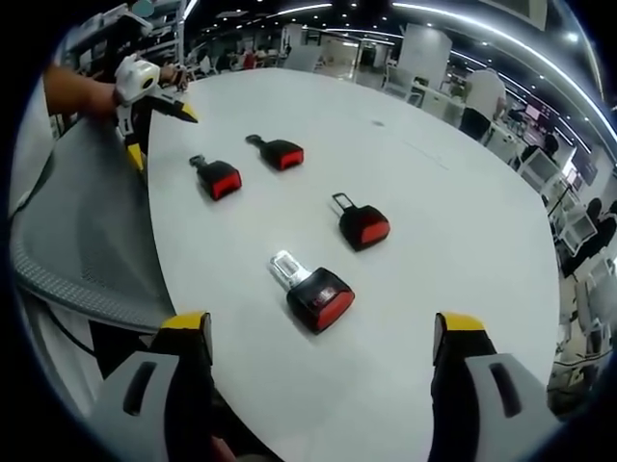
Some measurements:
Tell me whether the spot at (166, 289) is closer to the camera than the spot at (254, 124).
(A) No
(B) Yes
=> B
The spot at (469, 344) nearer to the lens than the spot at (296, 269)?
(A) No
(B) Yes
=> B
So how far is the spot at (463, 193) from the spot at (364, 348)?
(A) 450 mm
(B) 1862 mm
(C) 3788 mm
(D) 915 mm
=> A
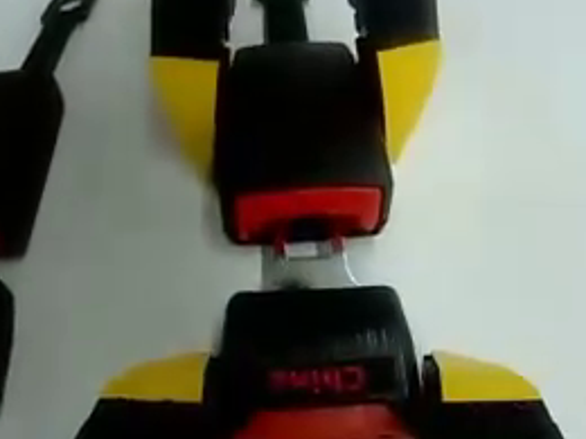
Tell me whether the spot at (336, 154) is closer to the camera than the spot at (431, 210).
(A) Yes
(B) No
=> A
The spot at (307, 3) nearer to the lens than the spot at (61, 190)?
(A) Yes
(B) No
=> B
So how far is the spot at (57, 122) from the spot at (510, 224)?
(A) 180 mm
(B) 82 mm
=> A
